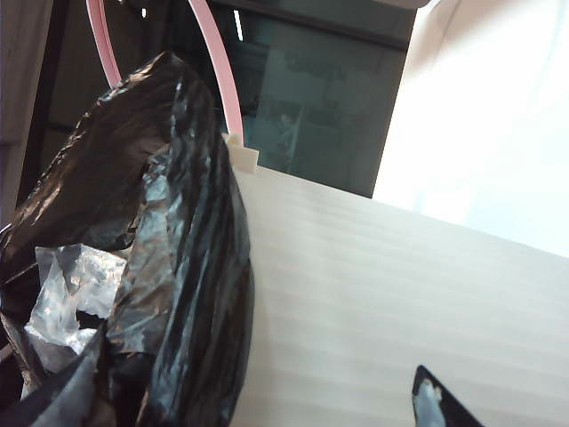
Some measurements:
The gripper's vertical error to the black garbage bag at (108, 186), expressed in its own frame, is 2.0 in down.
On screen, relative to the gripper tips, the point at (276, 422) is lower.
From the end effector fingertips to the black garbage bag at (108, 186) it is 8.9 in.
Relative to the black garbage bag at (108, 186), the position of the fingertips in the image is lower.
